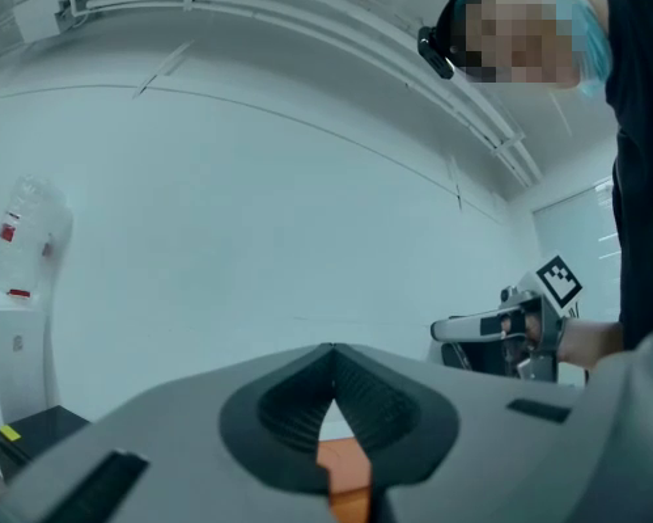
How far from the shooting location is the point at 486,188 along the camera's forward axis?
1827 mm

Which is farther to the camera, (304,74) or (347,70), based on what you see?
(347,70)

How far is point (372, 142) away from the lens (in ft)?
3.993

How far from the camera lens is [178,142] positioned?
748 millimetres

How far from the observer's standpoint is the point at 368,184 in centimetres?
111.1

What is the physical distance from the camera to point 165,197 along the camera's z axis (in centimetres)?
69.9

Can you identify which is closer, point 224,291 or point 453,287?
point 224,291

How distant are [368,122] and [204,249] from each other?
4.542 feet

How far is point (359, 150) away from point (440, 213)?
0.765 metres

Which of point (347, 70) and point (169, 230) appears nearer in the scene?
point (169, 230)

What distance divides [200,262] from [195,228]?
14.6cm

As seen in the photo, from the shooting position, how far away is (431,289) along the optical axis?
1.132 m

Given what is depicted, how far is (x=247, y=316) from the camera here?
750mm

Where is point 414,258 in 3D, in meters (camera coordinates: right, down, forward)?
(0.528, -0.012, 1.125)

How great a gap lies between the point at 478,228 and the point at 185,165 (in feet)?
7.246

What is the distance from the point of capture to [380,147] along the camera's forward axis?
4.052 feet

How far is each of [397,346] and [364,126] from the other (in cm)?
145.8

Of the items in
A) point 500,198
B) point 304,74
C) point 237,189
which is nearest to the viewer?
point 237,189

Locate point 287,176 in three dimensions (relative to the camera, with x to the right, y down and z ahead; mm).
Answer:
(-200, -424, 926)

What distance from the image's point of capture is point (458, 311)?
1.197 meters

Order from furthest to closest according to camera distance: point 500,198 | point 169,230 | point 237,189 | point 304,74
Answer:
point 500,198 > point 304,74 > point 237,189 > point 169,230

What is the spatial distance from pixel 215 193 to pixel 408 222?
109.2 centimetres

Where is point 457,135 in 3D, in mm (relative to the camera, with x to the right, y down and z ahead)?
(1624, -1551, 1882)
